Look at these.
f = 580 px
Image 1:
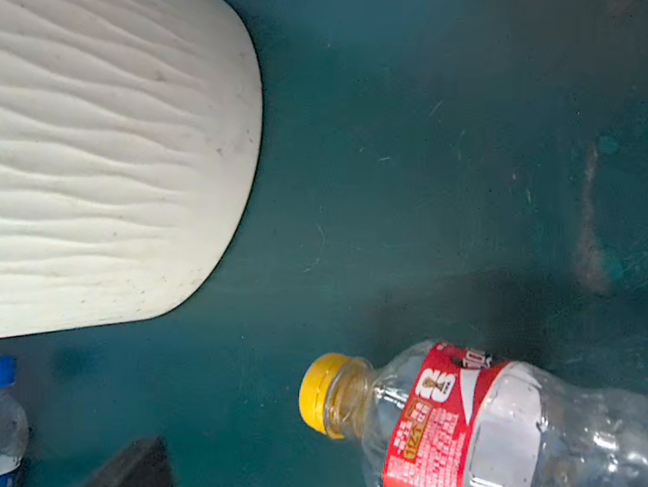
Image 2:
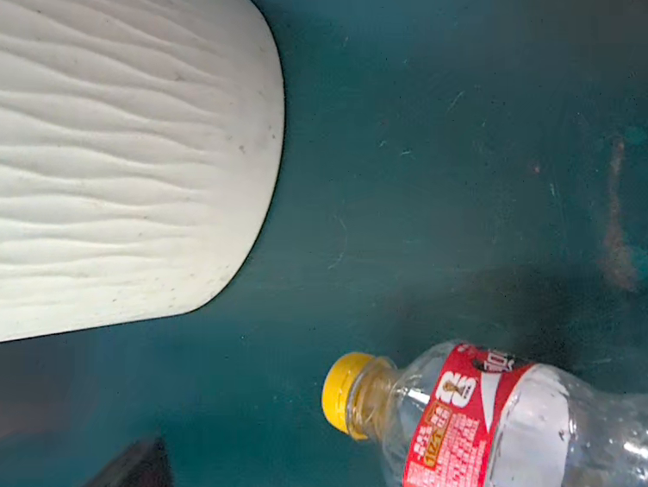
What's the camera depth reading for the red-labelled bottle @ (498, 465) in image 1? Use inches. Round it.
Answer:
7
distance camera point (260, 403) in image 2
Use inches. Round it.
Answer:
14
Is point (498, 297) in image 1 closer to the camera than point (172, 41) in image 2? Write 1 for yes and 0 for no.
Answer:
1
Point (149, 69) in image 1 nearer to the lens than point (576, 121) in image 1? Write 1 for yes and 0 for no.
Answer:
0
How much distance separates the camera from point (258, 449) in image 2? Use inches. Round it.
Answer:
14
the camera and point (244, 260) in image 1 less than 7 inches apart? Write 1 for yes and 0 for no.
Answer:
0
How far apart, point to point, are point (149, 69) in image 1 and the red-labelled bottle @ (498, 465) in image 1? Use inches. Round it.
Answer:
9
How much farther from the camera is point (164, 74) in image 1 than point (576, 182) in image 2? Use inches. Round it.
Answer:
4
